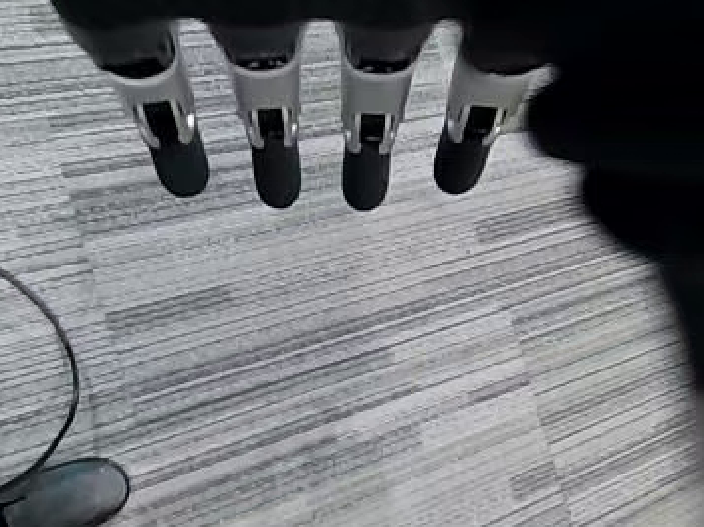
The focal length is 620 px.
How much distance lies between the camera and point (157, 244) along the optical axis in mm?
628

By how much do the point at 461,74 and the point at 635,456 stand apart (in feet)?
2.51

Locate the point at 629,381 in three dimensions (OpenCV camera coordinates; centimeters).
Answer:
(35.5, 15.2, 77.9)

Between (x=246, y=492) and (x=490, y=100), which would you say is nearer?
(x=490, y=100)

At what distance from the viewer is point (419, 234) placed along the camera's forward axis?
71.9cm

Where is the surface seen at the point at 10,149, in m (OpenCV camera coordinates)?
(-0.321, -0.105, 0.610)

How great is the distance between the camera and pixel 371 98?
163mm

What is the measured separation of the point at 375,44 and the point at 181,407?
534mm

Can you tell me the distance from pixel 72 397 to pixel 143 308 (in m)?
0.11

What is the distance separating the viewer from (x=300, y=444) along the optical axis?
24.88 inches

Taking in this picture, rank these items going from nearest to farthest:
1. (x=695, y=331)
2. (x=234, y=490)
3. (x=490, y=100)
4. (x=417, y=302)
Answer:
1. (x=695, y=331)
2. (x=490, y=100)
3. (x=234, y=490)
4. (x=417, y=302)

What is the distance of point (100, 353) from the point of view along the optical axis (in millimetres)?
593

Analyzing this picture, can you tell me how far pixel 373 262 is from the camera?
69.5 centimetres

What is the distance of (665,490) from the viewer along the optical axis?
30.29 inches

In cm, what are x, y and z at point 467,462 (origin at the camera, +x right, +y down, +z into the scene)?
(13.2, 22.9, 68.8)

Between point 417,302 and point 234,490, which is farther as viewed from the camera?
point 417,302

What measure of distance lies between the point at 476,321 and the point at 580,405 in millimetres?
174

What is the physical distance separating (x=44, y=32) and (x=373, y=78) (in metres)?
0.60

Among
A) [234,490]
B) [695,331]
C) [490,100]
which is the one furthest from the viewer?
[234,490]

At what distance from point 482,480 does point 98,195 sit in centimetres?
51.3

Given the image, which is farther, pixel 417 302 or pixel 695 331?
pixel 417 302

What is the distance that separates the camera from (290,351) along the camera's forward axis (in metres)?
0.65

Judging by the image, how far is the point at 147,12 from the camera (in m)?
0.09
